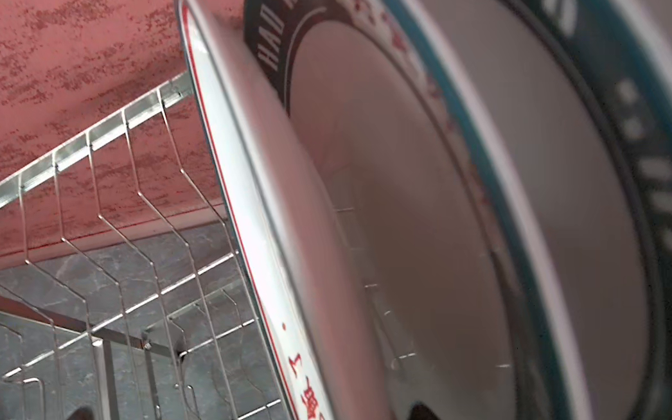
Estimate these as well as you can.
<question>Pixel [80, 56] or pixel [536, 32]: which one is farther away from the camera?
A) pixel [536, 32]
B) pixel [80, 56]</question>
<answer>B</answer>
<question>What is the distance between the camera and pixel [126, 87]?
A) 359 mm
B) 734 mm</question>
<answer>A</answer>
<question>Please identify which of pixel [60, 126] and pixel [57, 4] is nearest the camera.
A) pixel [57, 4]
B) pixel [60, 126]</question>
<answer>A</answer>
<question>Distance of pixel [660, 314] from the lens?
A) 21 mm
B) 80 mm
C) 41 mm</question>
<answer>B</answer>
